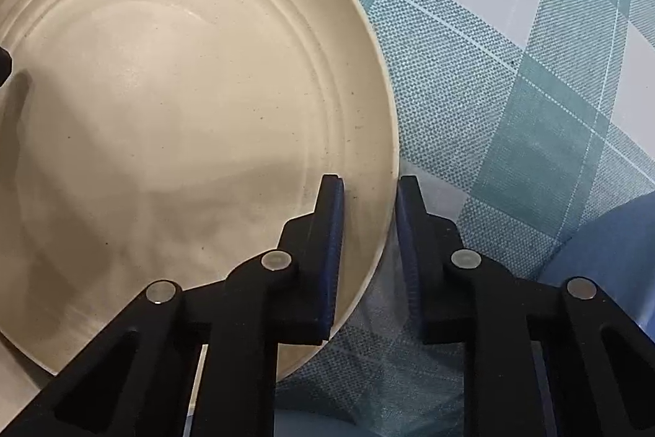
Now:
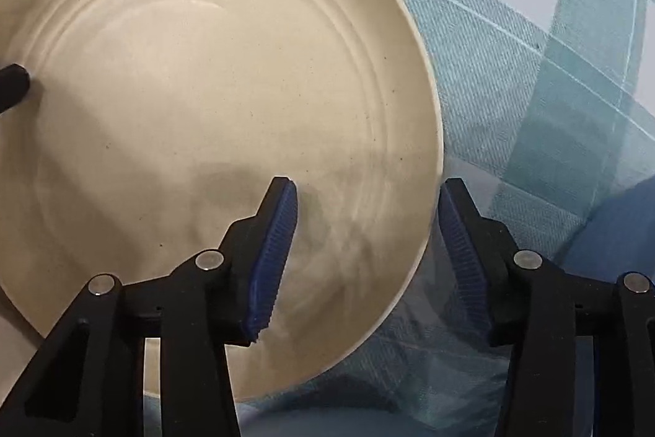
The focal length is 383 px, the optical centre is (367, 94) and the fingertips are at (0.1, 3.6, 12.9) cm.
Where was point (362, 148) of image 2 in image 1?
[322, 159]
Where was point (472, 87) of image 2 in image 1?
[443, 101]
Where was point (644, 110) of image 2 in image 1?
[621, 132]
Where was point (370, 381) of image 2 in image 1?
[329, 393]
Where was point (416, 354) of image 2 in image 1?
[376, 369]
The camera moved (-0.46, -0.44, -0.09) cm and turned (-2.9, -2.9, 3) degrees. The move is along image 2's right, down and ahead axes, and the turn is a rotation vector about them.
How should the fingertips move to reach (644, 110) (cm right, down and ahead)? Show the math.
Match in image 1: (621, 132)
Lens distortion: too large to triangulate
Estimated depth: about 18.3 cm
Right of the camera: about 16.5 cm
Down from the camera: about 0.9 cm
From the fingertips = (right, down, depth) - fingertips = (16.5, 0.9, 18.3) - (0.1, 3.6, 12.9) = (16.4, -2.7, 5.4) cm
Between the fingers? no
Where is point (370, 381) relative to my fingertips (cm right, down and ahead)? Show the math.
Match in image 1: (329, 393)
Lens distortion: too large to triangulate
Estimated depth: about 13.6 cm
Right of the camera: about 0.1 cm
Down from the camera: about 12.9 cm
From the fingertips = (right, down, depth) - fingertips = (0.1, 12.9, 13.6) - (0.1, 3.6, 12.9) = (0.0, 9.3, 0.7) cm
Between the fingers? no
